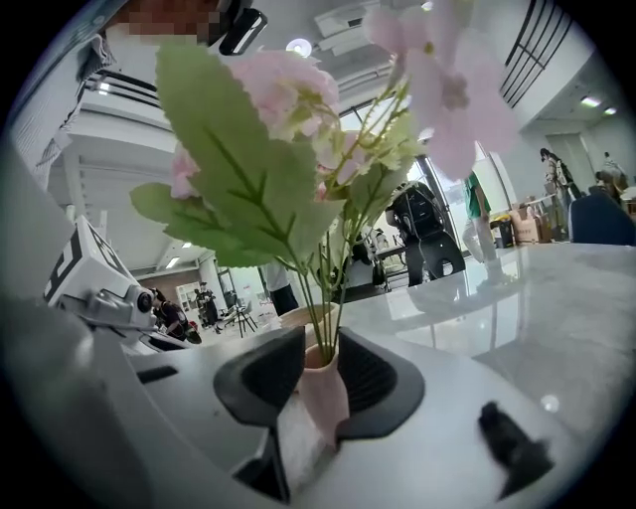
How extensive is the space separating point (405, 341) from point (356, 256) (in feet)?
8.66

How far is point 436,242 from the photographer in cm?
110.2

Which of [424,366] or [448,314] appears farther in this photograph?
[448,314]

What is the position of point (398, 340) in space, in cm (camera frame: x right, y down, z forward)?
(15.9, 17.6, 26.0)

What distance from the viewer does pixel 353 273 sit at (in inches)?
115.91

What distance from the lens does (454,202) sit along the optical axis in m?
2.47

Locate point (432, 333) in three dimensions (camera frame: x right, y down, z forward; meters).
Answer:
(0.221, 0.157, 0.235)

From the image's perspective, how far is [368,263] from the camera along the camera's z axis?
9.240 feet

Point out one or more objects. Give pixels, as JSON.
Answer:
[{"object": "pale pink vase", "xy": [320, 397]}, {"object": "stems", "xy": [324, 299]}]

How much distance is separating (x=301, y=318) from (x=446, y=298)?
399mm

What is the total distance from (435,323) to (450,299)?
11.9 centimetres

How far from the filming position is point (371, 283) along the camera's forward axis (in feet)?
9.49

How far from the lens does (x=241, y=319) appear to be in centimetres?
318.4

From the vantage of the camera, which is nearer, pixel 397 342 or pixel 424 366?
pixel 424 366

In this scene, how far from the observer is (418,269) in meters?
1.32

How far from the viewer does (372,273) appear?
2.83 meters

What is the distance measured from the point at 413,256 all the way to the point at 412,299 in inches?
42.83
